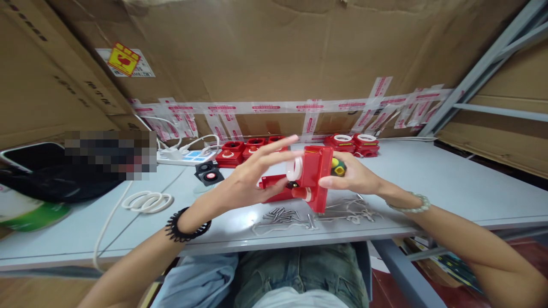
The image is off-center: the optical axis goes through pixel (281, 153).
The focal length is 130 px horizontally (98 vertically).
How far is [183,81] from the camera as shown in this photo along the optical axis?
0.361 meters

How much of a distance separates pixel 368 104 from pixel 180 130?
2.109 feet

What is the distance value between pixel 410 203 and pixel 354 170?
9.7 centimetres

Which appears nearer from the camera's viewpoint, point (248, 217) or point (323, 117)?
point (248, 217)

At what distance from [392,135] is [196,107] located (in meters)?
0.760

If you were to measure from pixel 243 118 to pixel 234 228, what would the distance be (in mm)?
384

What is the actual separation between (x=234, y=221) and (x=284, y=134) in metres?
0.376

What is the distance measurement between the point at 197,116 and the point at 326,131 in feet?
1.478

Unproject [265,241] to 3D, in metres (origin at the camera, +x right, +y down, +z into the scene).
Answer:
(-0.027, 0.193, 0.224)

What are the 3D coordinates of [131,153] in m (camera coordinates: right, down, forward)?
(-0.462, 0.002, 0.415)

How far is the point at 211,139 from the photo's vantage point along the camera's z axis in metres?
0.510

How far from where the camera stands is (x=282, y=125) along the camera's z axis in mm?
471

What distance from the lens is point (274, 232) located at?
9.24 inches

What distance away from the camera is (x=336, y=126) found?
49.5cm

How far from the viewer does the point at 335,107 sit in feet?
1.379

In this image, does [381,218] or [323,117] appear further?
[323,117]

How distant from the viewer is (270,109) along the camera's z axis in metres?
0.414

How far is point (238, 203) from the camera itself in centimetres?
16.9

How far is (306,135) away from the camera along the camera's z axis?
0.524 m

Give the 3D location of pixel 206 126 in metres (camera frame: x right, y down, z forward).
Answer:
(-0.262, -0.120, 0.465)
